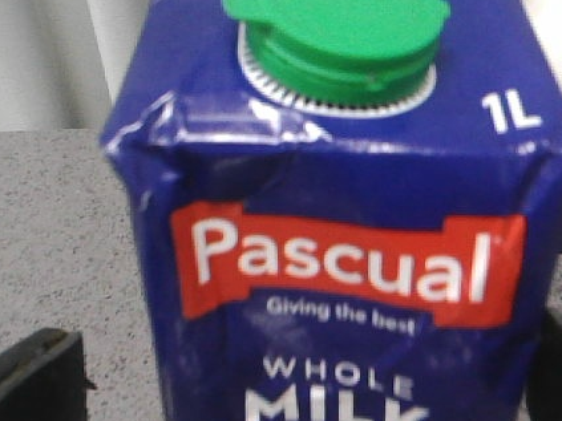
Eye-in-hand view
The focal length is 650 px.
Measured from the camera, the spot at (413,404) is 11.9 cm away.
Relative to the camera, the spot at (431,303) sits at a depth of 10.6 cm.
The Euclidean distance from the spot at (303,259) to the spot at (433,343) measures 2.7 cm.
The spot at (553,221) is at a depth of 9.8 cm.
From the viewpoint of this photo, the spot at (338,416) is 12.5 cm away.
